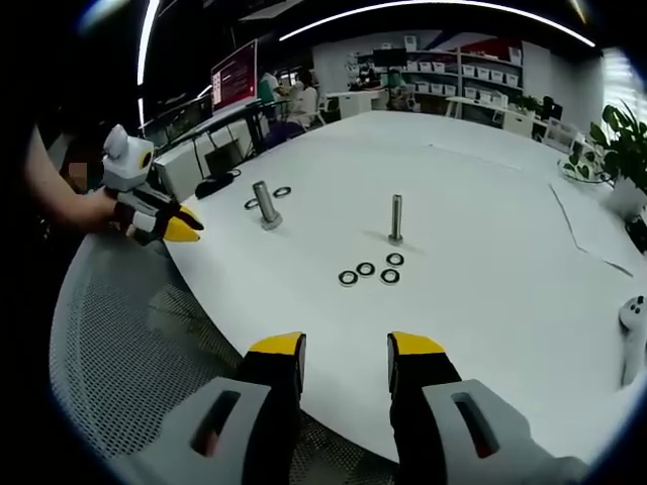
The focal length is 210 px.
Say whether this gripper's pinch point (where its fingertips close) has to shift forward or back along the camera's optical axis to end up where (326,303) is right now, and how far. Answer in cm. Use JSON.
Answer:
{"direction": "forward", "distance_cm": 7.0}

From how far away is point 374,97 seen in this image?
128.05 inches

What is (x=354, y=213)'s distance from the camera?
29.9 centimetres

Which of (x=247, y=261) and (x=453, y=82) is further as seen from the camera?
(x=453, y=82)

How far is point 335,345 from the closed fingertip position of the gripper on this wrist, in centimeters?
5.1

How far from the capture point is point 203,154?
1.617 m

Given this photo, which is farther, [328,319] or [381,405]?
[328,319]

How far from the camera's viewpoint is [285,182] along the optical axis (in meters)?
0.417

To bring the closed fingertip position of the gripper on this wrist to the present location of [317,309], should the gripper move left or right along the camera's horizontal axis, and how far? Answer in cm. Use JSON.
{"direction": "left", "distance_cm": 2.9}

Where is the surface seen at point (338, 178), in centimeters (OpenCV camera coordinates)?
(0.2, -11.9, 39.4)

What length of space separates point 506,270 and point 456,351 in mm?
119

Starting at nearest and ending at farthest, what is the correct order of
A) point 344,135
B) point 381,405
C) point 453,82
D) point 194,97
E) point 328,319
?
point 381,405 < point 328,319 < point 344,135 < point 194,97 < point 453,82

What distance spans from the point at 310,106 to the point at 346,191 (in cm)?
257.0

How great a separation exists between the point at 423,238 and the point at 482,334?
134 millimetres

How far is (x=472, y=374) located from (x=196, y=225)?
373 mm

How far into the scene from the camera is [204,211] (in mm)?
393

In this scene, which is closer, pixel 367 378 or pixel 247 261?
pixel 367 378

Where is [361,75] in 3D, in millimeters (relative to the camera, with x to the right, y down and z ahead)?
(555, -3812, 3791)

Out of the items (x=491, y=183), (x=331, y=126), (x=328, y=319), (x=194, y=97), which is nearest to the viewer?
(x=328, y=319)

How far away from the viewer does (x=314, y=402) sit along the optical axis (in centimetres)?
12.8

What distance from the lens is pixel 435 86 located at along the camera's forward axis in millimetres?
3810

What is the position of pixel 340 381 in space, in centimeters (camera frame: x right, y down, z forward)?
(0.2, 10.9, 14.0)

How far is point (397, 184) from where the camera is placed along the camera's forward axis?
347mm

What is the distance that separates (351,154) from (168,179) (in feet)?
6.559

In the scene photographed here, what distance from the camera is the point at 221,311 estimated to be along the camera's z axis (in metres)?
0.202

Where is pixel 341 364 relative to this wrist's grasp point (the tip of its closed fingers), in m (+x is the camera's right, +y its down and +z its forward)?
(-0.008, 0.044, 0.024)

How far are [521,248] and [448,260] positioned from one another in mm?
118
